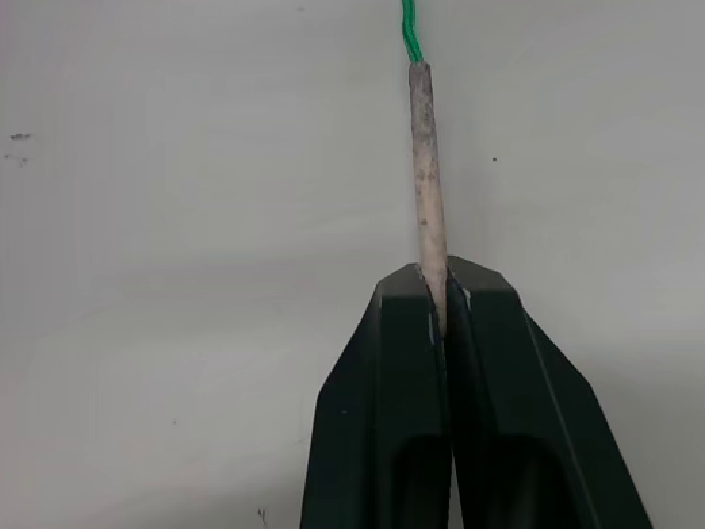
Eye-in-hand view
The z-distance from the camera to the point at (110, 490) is 0.096 m.
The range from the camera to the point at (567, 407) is 0.062 m.
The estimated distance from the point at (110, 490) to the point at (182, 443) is 0.014 m.
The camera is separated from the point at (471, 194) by 0.105 m.
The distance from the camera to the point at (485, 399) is 0.063 m.
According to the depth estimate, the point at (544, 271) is 0.101 m from the camera.
